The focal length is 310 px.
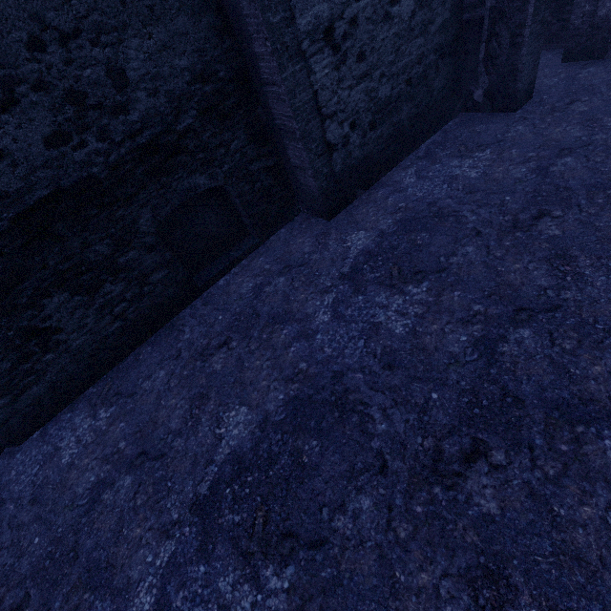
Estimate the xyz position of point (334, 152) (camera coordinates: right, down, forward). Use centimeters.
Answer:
(48, -254, 506)

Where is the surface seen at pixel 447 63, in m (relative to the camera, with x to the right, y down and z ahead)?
(2.69, -4.59, 5.79)

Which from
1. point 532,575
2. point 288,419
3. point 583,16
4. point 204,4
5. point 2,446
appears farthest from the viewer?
point 583,16

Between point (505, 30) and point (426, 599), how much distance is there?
25.9 ft

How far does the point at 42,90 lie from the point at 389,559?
18.1ft

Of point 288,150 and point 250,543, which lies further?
point 288,150

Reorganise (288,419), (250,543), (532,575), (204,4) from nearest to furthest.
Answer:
(532,575) < (250,543) < (288,419) < (204,4)

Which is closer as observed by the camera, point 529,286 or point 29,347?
point 529,286

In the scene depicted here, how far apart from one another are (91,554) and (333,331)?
139 inches

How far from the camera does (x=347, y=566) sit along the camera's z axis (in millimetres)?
2430

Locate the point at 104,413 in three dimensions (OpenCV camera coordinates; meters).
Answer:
(-2.90, 1.56, 4.40)

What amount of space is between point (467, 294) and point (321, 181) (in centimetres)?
297

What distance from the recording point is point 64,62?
3.25 m

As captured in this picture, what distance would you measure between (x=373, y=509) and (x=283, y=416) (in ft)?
4.19

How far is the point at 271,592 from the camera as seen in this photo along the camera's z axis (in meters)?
2.48

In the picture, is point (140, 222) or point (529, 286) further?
point (140, 222)

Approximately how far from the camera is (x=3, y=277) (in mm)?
3645

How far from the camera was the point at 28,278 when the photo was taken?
12.5 feet

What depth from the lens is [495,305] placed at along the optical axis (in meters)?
3.45

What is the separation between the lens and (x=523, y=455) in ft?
8.23

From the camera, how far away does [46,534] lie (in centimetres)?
349

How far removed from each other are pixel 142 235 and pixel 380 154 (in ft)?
14.4

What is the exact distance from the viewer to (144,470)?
3594 mm
